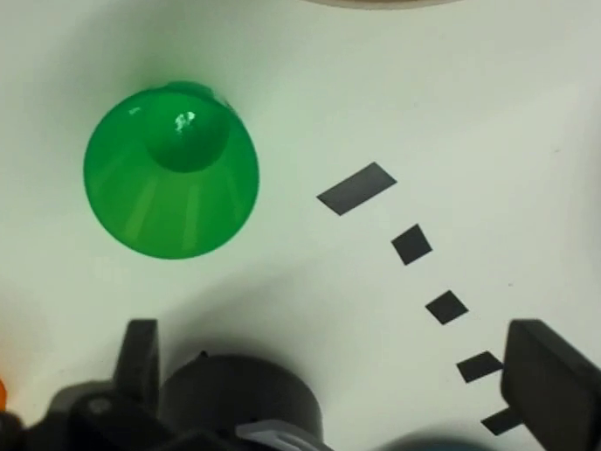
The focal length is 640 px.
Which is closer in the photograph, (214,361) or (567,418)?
(567,418)

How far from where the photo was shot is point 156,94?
12.21 inches

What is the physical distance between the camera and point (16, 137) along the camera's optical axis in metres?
0.34

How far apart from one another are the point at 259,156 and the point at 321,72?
5.4 cm

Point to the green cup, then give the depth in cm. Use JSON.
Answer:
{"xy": [171, 204], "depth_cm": 30.9}

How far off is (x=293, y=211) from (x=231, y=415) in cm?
12.1

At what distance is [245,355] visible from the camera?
413mm

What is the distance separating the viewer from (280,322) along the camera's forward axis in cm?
40.5

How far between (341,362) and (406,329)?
4.6 cm

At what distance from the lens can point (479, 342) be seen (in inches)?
16.66

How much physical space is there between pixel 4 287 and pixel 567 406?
33.5cm

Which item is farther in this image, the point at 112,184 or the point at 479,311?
the point at 479,311

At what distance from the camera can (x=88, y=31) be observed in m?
0.32

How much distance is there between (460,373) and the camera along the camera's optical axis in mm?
434

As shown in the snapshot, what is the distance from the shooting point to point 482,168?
371 mm

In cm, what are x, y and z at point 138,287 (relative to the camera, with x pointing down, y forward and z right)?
(3.8, 38.5, -10.0)

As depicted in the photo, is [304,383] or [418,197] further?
[304,383]

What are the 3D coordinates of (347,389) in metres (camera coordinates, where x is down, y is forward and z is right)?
(0.110, 0.433, 0.031)
